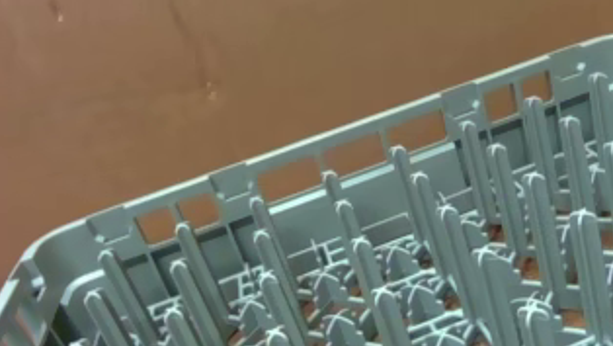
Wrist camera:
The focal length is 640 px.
nearer to lens (pixel (24, 317) / pixel (494, 280)): pixel (494, 280)
pixel (405, 24) depth value: 58 centimetres
sensor-to-pixel (295, 65) distance: 60 centimetres
camera-nearest of pixel (278, 229) and pixel (323, 345): pixel (323, 345)
Distance (pixel (278, 229), pixel (405, 24)): 23 centimetres
pixel (268, 122) observed depth: 62 centimetres
pixel (268, 122) distance from pixel (24, 317): 29 centimetres
